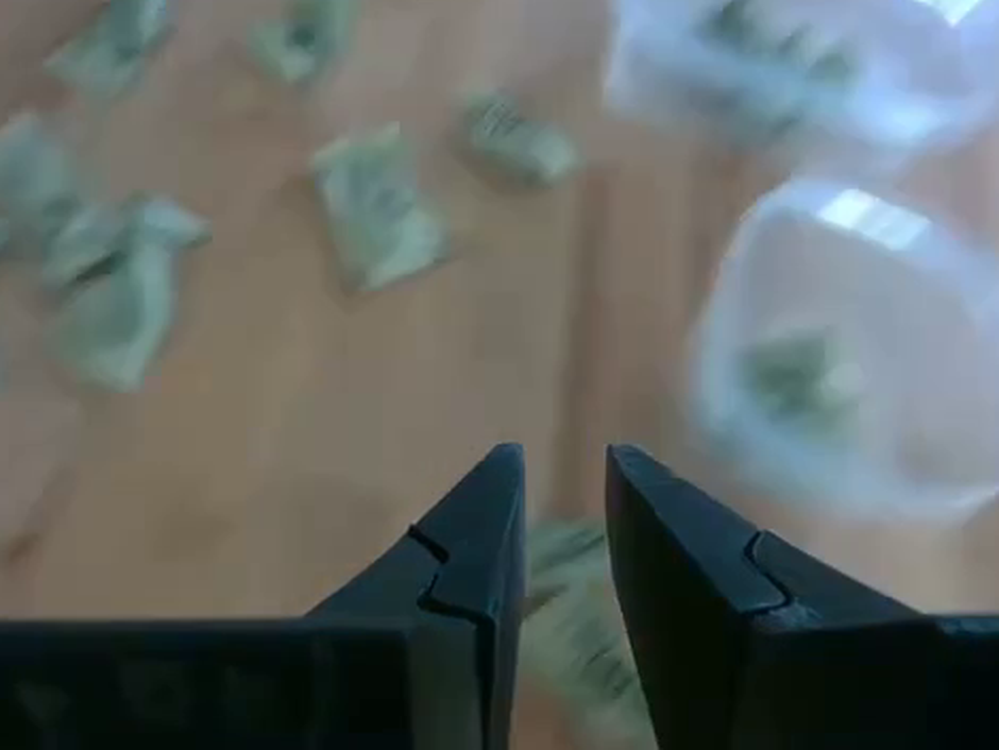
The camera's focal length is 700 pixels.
Query: Any idea how wide the green packet near 387,232 is?
Result: 0.030 m
Query: how far the pale-green packet near 100,60 from the green packet near 387,232
Result: 0.116 m
Query: What distance separates the pale-green packet near 100,60 from the camera?
Result: 0.233 m
